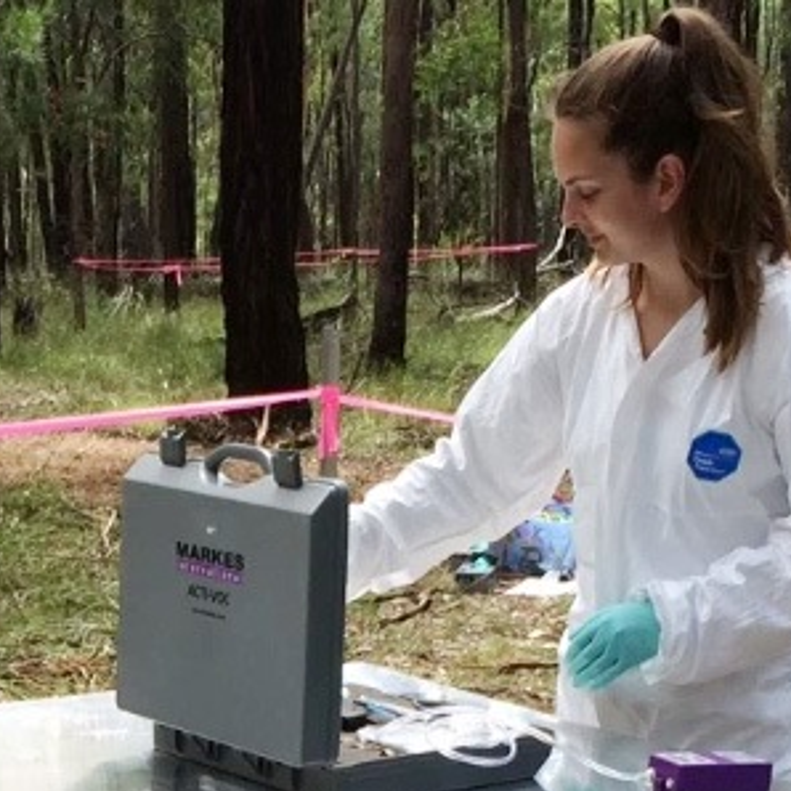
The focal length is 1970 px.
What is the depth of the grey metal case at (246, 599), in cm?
171.6
